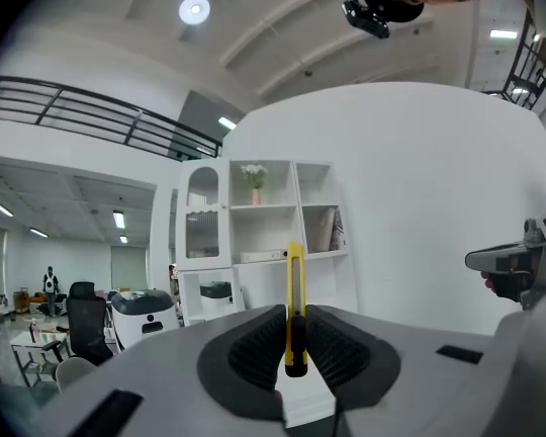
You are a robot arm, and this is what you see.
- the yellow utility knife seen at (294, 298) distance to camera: 0.10 m
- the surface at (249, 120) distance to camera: 2.40 m
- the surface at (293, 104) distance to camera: 1.76 m
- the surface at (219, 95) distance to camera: 3.04 m
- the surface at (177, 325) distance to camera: 1.00 m
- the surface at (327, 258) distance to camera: 1.15 m
